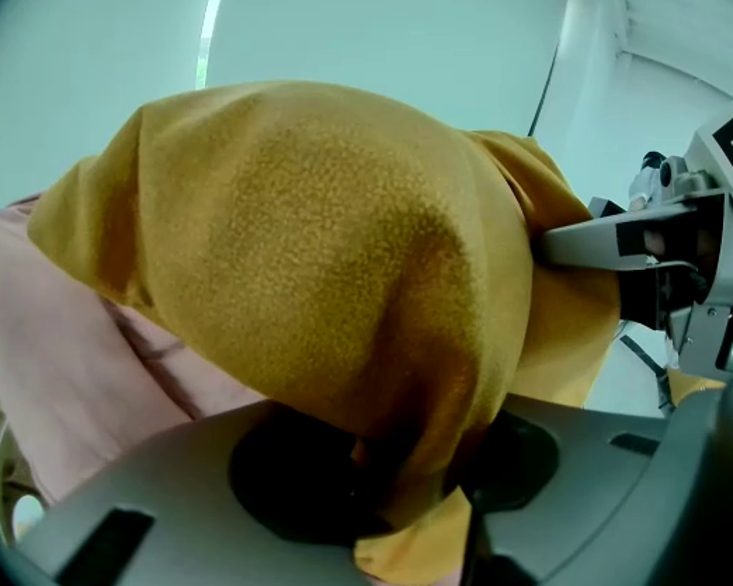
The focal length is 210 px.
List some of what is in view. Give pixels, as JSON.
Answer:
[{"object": "pink seat", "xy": [63, 335]}, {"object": "pillow", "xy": [316, 250]}, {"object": "fabric", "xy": [400, 349]}]

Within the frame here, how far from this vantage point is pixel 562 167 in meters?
0.96

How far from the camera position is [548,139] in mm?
910

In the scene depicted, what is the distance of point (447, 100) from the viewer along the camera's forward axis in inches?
24.49

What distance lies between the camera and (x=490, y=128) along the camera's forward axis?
814mm

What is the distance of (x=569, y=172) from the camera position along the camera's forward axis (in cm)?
103.9

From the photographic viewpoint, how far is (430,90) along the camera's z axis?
0.57 meters
